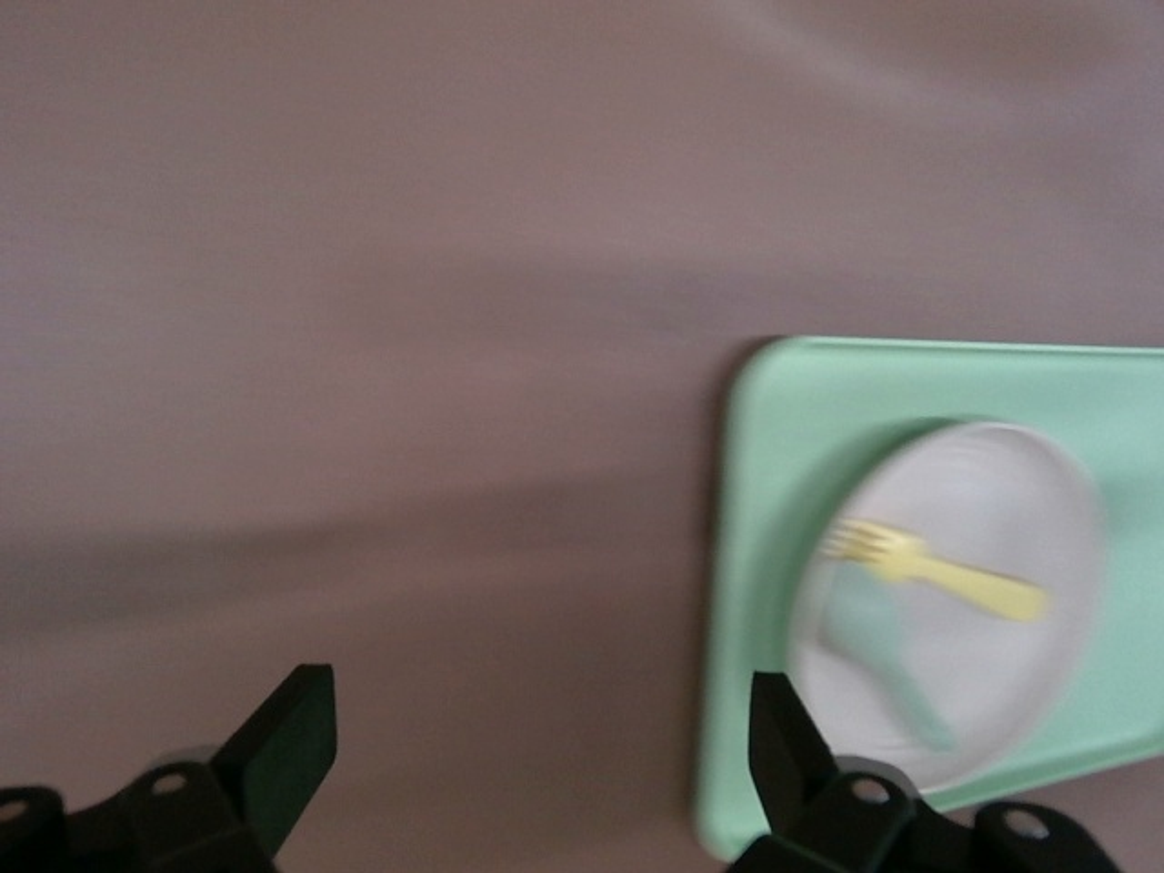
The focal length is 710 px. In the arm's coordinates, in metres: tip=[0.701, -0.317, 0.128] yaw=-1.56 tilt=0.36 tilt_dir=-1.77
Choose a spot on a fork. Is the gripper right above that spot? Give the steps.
Fork: pixel (895, 553)
Going straight down, the gripper lands at: (452, 552)
Error right in the picture ≈ 0.214 m
Error up in the picture ≈ -0.024 m
Picture right, in the arm's axes = (cos(yaw), sin(yaw)) = (cos(-1.56), sin(-1.56)) = (0.011, -1.000)
Picture up, in the arm's axes = (-sin(yaw), cos(yaw)) = (1.000, 0.011)
Move = error right * picture right + error up * picture up = 0.214 * (0.011, -1.000) + (-0.024) * (1.000, 0.011) = (-0.022, -0.214) m
Goal = tip + move = (0.701, -0.317) + (-0.022, -0.214) = (0.679, -0.531) m
Distance to move = sqrt((-0.022)^2 + (-0.214)^2) = 0.215 m
Lined up (within 0.02 m)? 0.215 >= 0.02, so no
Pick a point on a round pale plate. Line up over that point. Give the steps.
Round pale plate: pixel (995, 499)
Going straight down, the gripper lands at: (452, 552)
Error right in the picture ≈ 0.280 m
Error up in the picture ≈ -0.003 m
Picture right, in the arm's axes = (cos(yaw), sin(yaw)) = (cos(-1.56), sin(-1.56)) = (0.011, -1.000)
Picture up, in the arm's axes = (-sin(yaw), cos(yaw)) = (1.000, 0.011)
Move = error right * picture right + error up * picture up = 0.280 * (0.011, -1.000) + (-0.003) * (1.000, 0.011) = (0.000, -0.280) m
Goal = tip + move = (0.701, -0.317) + (0.000, -0.280) = (0.701, -0.597) m
Distance to move = sqrt(0.000^2 + (-0.280)^2) = 0.280 m
Lined up to begin with (within 0.02 m)? 0.280 >= 0.02, so no
